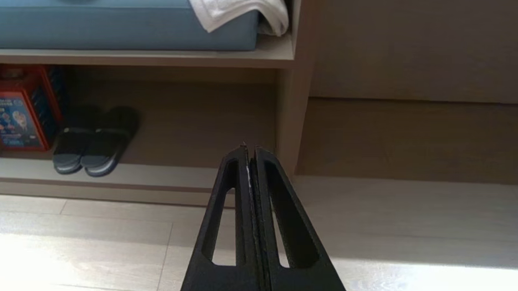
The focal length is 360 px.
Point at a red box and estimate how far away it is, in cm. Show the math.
Position in the image: (13, 99)
Edge pixels: (5, 77), (31, 150)
Size in the image = sqrt((31 - 5)**2 + (150 - 77)**2) = 77 px
True size ~ 20.4 cm
Distance = focal length * true size / size in the image = 360 * 20.4 / 77 = 95.4 cm
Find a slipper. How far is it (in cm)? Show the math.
Position in the image: (112, 138)
Edge pixels: (95, 133), (125, 149)
Size in the image = sqrt((125 - 95)**2 + (149 - 133)**2) = 34 px
True size ~ 9.9 cm
Distance = focal length * true size / size in the image = 360 * 9.9 / 34 = 104.8 cm
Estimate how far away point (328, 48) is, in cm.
116.6
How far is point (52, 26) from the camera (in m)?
0.675
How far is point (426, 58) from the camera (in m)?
1.152
